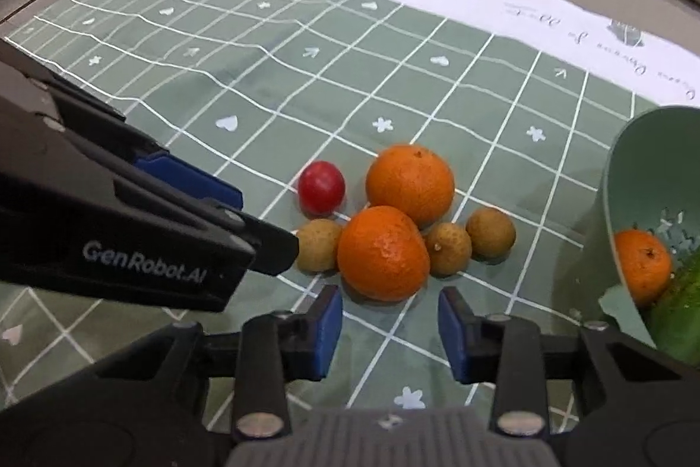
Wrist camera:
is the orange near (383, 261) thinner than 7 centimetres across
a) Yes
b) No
a)
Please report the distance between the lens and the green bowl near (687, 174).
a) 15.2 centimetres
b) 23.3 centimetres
b)
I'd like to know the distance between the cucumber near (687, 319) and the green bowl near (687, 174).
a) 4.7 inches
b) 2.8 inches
a)
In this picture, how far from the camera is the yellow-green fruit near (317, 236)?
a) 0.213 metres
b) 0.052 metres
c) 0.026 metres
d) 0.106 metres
a)
